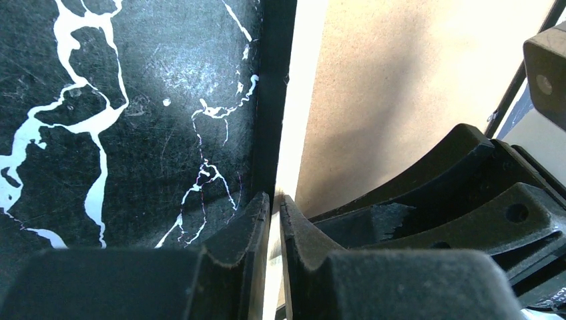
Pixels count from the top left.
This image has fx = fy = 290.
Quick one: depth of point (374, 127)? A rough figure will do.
Approx. 19 centimetres
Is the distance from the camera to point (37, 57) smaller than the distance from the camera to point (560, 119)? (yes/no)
Yes
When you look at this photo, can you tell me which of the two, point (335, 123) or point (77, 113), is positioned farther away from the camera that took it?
Point (335, 123)
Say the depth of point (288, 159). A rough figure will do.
Approx. 14 centimetres
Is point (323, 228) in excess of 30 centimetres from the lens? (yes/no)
No
